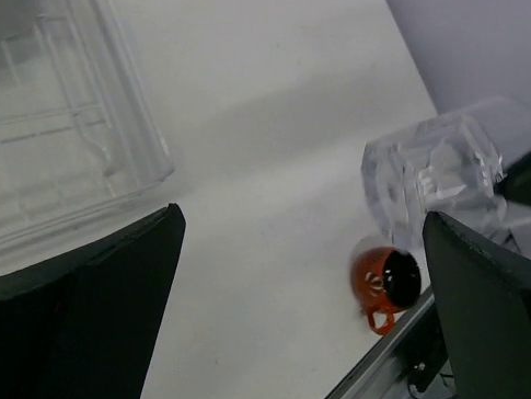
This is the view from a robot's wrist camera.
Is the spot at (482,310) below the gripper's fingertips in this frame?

Yes.

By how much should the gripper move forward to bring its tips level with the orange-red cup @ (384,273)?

14.6 cm.

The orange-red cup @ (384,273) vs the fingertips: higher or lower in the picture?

In the picture, the orange-red cup @ (384,273) appears lower than the fingertips.

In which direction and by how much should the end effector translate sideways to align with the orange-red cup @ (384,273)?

Roughly 8.2 cm to the right for the orange-red cup @ (384,273).

